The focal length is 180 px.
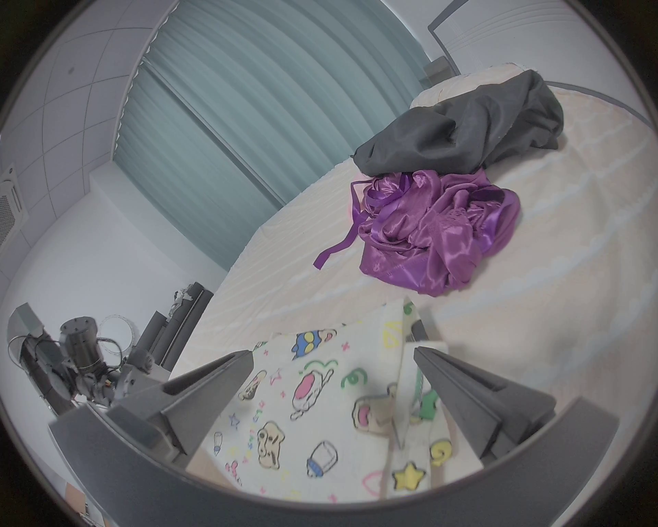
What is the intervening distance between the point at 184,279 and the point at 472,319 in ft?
9.79

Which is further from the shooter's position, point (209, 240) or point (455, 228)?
point (209, 240)

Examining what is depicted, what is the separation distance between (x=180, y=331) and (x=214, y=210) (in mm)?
1556

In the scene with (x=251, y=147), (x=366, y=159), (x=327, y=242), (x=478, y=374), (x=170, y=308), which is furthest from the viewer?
(x=170, y=308)

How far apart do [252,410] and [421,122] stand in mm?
440

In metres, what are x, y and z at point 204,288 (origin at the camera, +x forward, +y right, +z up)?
(2.189, -1.749, -0.338)

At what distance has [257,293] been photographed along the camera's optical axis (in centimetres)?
49.8

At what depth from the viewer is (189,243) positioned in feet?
7.05

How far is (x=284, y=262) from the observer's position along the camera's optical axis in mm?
518

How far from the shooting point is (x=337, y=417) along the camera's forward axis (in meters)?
0.10

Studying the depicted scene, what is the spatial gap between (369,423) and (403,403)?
2.4 centimetres

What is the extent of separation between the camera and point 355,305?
230mm

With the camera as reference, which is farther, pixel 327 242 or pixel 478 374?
pixel 327 242

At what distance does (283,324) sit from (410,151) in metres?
0.34

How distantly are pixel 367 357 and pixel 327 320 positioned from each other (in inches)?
4.95

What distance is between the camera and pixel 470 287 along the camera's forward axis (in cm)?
14.1

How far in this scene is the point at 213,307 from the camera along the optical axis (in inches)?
32.91

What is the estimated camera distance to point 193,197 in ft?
5.54

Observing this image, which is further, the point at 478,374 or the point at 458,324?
the point at 458,324

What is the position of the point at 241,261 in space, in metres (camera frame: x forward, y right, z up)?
(1.078, -0.560, 0.018)

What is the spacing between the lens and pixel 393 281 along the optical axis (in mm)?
206

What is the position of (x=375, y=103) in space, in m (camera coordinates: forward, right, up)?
(0.979, 0.333, 1.151)

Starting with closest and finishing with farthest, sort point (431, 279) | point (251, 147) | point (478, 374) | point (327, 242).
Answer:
point (478, 374) → point (431, 279) → point (327, 242) → point (251, 147)
